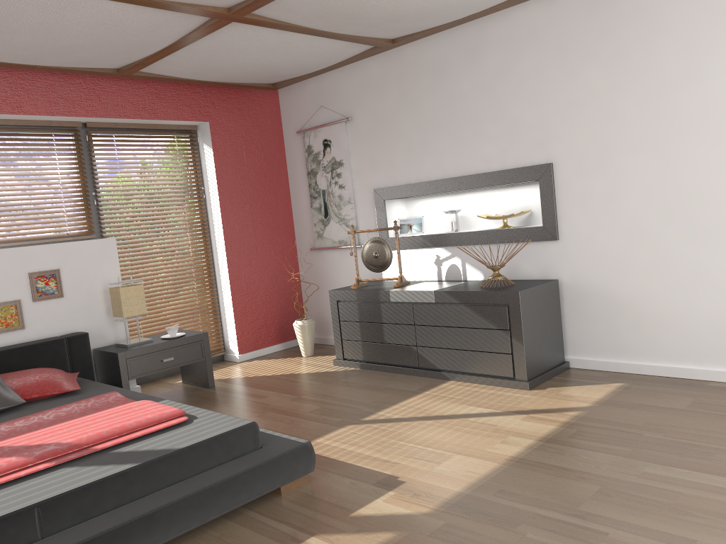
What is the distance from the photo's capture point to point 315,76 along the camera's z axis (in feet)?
17.2

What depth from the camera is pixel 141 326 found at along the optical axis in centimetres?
511

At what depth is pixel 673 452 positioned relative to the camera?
271cm

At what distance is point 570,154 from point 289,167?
110 inches

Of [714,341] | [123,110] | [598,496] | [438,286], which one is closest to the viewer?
[598,496]

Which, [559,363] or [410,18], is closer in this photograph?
[410,18]

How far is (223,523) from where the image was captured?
8.23 ft

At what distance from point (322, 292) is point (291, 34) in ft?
8.28

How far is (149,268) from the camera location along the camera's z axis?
5.22m

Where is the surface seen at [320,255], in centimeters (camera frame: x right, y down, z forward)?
(-39, -15, 582)

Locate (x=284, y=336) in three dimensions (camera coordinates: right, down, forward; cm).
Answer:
(-74, 61, 592)

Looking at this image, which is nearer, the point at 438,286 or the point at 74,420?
the point at 74,420

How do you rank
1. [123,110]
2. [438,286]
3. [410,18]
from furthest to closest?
[123,110]
[438,286]
[410,18]

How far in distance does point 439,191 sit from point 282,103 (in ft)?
6.57

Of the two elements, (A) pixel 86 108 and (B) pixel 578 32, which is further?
(A) pixel 86 108

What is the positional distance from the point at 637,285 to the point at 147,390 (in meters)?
3.59

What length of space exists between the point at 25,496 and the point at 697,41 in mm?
3849

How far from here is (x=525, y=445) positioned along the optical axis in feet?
9.74

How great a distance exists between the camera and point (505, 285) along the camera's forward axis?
4106 mm

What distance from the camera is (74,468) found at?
7.95 ft

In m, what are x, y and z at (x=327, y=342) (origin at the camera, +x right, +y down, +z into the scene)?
(-0.34, 0.66, 5.89)

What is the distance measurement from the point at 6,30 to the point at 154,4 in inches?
32.2

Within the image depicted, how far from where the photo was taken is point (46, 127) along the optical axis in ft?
15.2
